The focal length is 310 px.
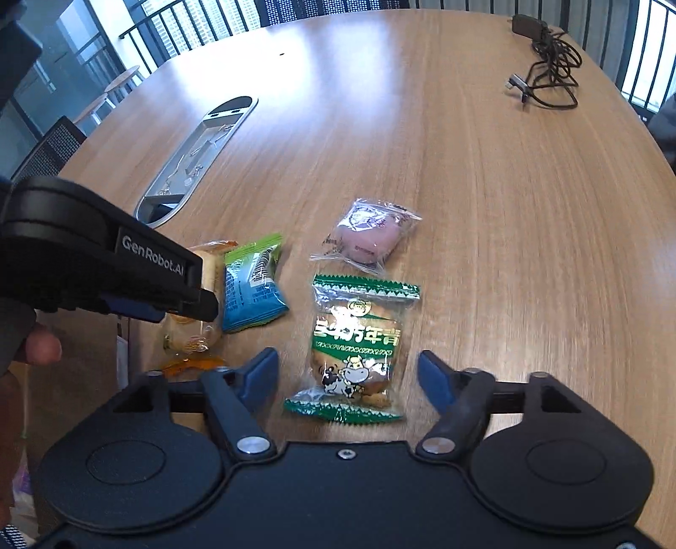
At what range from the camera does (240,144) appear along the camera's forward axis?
322 millimetres

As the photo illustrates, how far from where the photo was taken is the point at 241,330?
8.04 inches

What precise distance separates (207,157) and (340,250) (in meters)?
0.240

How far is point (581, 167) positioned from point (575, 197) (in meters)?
0.049

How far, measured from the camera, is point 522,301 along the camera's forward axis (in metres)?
0.178

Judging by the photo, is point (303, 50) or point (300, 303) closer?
point (300, 303)

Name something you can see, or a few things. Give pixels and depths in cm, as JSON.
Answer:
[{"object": "green biscuit pack", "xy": [355, 342], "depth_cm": 14.4}]

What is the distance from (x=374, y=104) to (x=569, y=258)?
25.5 centimetres

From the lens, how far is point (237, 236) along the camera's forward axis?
24.9cm

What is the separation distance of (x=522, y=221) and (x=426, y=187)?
0.264ft

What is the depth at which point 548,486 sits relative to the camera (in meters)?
0.039

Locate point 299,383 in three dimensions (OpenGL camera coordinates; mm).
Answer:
(-28, -62, -179)

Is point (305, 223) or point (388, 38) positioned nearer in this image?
point (305, 223)

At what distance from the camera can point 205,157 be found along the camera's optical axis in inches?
12.93

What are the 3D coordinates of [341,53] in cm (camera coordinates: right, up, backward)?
(-0.8, 36.4, -41.4)

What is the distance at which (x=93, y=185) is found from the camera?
1.289ft

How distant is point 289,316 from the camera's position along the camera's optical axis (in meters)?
0.203

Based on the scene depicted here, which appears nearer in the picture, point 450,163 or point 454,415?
point 454,415
